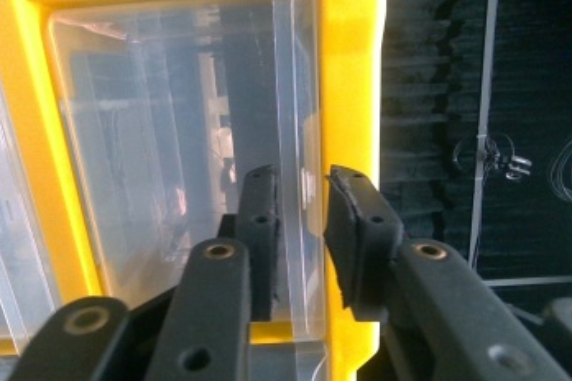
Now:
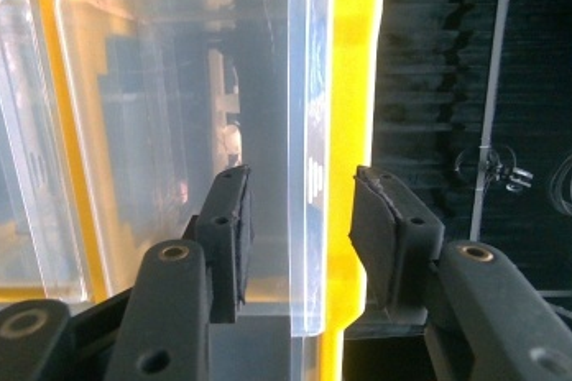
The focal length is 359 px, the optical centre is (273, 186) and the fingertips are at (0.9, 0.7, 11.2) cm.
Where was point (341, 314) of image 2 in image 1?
[353, 355]
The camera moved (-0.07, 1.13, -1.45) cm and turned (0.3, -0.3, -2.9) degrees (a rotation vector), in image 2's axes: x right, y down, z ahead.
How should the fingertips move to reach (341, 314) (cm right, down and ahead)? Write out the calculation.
Match in image 1: (353, 355)
Lens distortion: small
With the camera's turn undone = (353, 355) rotated by (-0.3, 0.3, 2.9) degrees = (346, 361)
Disparity in y = 361 - 314 = 47 px
Pixels from centre = 361 - 186 = 175 px
Depth = (focal length * move down - pixels from centre * move ahead) / disparity = (359 * 1.13 - 175 * (-1.45)) / 47 = (405.67 - (-253.75)) / 47 = 659.42 / 47 = 14.0 cm
Right of the camera = (x - centre x) * depth / focal length = (341 - 273) * 14.0 / 359 = 2.7 cm
Down from the camera = (y - centre y) * depth / focal length = (314 - 186) * 14.0 / 359 = 5.0 cm
From the fingertips = (right, down, depth) - fingertips = (2.7, 5.0, 14.0) - (0.9, 0.7, 11.2) = (1.8, 4.3, 2.8) cm
Between the fingers? no
